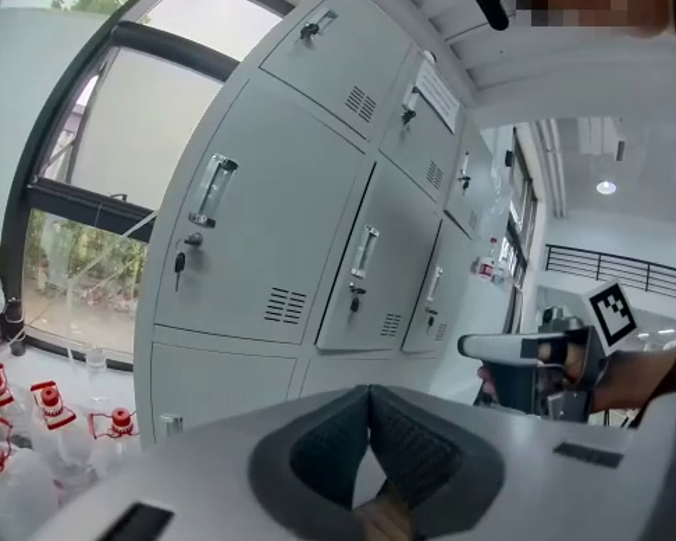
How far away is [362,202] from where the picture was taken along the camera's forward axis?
0.43 meters

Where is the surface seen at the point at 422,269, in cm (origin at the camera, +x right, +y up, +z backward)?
(23.9, 0.5, -56.8)

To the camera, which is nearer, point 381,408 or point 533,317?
point 381,408

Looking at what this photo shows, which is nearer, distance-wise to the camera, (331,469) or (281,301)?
(331,469)

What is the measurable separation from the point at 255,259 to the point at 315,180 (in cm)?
17.7

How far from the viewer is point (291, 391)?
408 millimetres

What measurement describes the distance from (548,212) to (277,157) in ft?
20.63

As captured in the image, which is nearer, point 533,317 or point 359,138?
point 359,138

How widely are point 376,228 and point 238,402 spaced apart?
1.492 feet

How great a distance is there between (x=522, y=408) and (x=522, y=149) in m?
5.13

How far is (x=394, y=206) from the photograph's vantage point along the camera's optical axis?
476 millimetres

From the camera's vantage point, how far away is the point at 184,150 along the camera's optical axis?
0.847 feet

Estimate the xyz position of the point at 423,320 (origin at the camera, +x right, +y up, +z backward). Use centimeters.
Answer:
(26.4, -15.6, -60.6)

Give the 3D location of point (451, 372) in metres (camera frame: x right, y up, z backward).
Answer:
(0.459, -0.418, -0.729)

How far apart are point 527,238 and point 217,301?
5561 mm

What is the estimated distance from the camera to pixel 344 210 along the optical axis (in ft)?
1.36

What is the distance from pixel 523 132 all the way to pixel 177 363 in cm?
509.1

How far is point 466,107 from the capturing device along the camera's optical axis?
4.139 feet

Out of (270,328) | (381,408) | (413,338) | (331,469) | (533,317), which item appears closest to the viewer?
(331,469)

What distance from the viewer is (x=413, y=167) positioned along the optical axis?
496mm

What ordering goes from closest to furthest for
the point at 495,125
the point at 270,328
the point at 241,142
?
the point at 241,142 < the point at 270,328 < the point at 495,125

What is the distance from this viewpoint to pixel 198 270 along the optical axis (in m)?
0.30

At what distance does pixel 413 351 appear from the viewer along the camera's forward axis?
608 mm
